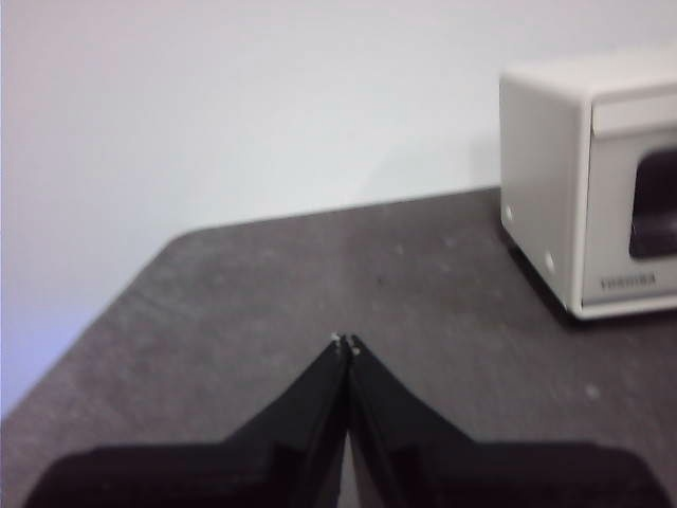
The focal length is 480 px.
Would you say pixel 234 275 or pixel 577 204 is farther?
pixel 234 275

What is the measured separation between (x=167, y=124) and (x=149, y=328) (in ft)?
1.16

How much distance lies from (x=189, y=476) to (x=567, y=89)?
363 mm

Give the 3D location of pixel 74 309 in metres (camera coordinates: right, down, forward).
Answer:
(-0.498, 0.101, 0.885)

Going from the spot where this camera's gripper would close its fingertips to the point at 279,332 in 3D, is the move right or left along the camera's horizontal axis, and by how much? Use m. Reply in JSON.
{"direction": "left", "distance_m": 0.069}

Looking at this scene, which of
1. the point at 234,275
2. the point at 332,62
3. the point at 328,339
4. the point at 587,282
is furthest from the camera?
the point at 332,62

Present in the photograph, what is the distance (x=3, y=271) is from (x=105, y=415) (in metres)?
0.60

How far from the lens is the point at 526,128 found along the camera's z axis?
431 mm

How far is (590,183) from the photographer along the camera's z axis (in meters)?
0.34

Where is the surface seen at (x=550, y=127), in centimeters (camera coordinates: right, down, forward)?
(15.8, -9.8, 37.3)

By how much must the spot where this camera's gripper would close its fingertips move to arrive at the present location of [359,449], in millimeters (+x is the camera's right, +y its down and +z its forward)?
(2, 12, -19)

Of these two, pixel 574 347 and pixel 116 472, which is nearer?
pixel 116 472

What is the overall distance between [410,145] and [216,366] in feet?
1.55

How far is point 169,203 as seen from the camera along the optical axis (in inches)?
31.52

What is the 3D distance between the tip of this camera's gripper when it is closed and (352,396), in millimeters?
17

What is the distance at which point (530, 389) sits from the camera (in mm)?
362

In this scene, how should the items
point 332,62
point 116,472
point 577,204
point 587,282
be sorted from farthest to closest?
point 332,62 > point 587,282 > point 577,204 > point 116,472

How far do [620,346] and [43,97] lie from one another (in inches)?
32.28

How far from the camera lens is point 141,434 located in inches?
15.17

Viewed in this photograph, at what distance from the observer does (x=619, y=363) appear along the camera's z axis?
1.218ft

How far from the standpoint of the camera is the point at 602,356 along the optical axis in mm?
382

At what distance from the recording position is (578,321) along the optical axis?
42.9 centimetres

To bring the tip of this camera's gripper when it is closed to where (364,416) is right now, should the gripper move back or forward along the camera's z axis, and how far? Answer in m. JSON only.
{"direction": "back", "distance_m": 0.031}

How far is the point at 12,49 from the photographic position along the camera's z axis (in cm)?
69.9

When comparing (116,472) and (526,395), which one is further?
(526,395)

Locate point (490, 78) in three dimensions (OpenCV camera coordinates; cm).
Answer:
(21.4, -26.2, 71.8)

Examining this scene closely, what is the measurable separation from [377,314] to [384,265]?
0.11m
